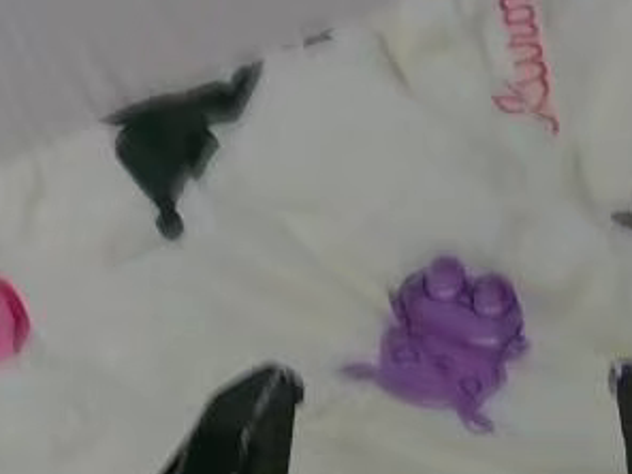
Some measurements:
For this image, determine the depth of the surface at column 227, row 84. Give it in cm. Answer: 62.8
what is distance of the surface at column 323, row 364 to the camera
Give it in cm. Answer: 48.7
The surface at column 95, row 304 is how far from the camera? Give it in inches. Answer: 21.8
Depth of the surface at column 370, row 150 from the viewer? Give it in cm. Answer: 57.1
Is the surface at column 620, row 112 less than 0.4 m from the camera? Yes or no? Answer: No
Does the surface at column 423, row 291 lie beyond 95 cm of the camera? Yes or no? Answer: No
